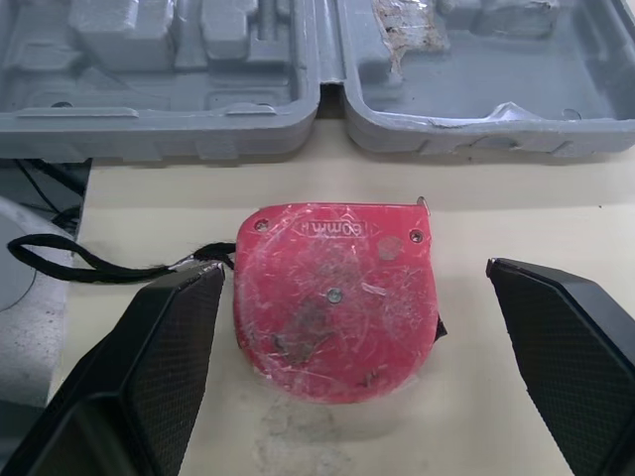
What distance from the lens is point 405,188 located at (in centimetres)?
13.5

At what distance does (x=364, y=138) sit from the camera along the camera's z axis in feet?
0.428

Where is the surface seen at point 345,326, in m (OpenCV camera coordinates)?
(0.007, 0.022, 0.098)

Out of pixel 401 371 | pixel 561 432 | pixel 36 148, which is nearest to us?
pixel 561 432

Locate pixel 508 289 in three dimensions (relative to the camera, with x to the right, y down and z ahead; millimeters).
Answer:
(44, 11, 90)

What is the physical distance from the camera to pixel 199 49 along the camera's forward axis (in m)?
0.144

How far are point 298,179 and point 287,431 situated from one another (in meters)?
0.077

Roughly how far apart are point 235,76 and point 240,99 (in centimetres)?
1.1

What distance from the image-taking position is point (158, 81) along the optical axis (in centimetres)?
13.9

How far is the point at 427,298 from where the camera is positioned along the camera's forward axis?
4.04 inches

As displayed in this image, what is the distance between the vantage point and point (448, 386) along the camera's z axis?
0.362ft

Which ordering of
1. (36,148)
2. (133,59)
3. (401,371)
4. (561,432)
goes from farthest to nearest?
(133,59) > (36,148) > (401,371) > (561,432)

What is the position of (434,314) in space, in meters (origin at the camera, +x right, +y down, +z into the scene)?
(0.030, 0.020, 0.101)

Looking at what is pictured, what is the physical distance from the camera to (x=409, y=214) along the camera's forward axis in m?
0.111

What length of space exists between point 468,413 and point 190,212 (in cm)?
10.2

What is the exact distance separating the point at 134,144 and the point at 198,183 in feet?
0.074

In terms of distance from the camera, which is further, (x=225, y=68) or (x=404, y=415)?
(x=225, y=68)

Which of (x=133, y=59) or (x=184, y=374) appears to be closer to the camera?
(x=184, y=374)

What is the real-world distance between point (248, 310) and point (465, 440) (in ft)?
0.226

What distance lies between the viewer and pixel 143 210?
0.125 m

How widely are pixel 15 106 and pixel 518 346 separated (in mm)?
166

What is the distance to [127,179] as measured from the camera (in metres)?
0.129

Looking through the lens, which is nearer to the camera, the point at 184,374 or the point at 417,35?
the point at 184,374
